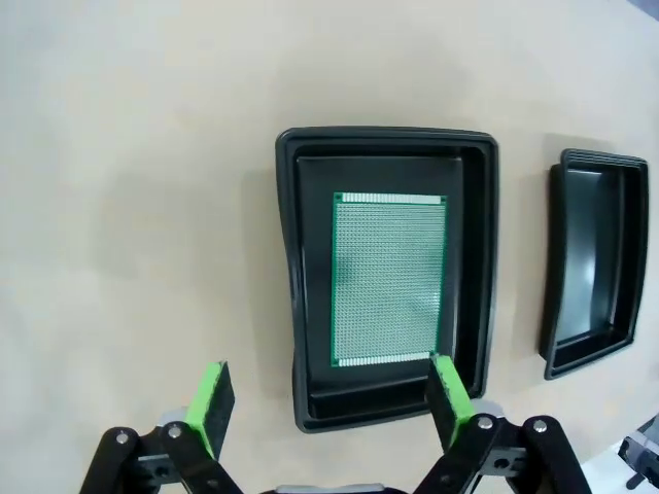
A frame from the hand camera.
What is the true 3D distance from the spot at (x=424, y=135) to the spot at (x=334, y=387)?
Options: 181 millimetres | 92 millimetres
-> 181 millimetres
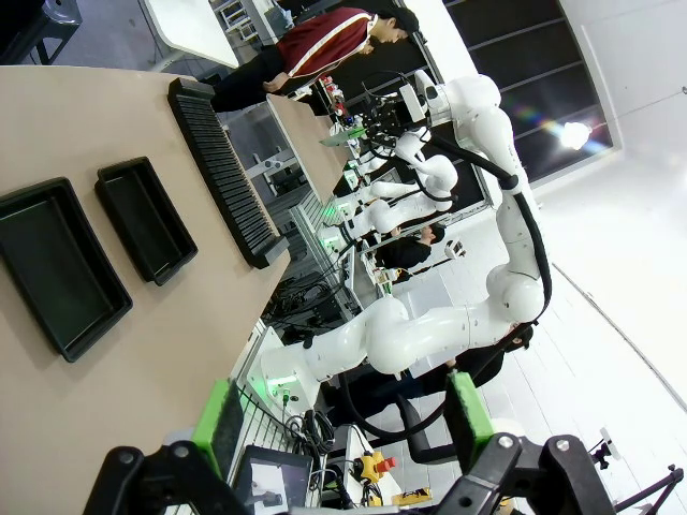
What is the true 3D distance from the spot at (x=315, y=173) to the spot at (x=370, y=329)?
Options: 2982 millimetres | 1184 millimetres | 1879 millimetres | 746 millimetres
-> 1184 millimetres
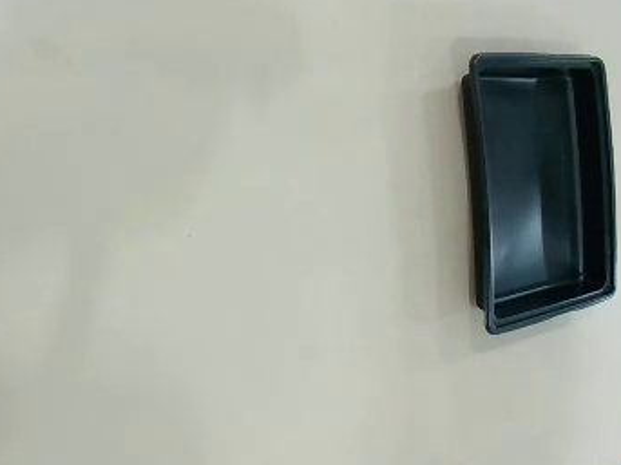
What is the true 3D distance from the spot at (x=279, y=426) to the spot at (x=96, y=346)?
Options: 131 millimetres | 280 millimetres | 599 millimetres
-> 131 millimetres
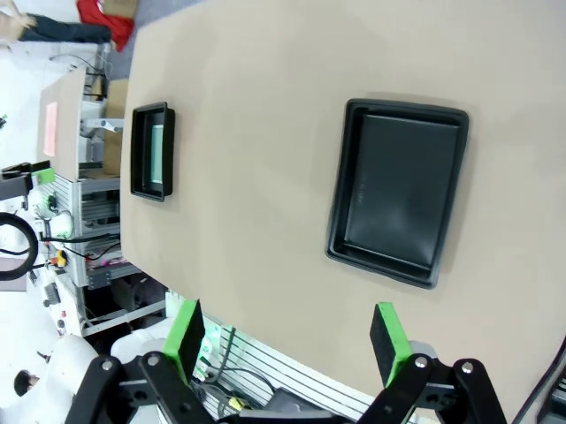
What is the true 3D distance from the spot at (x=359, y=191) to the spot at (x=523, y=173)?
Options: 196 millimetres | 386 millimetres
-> 196 millimetres
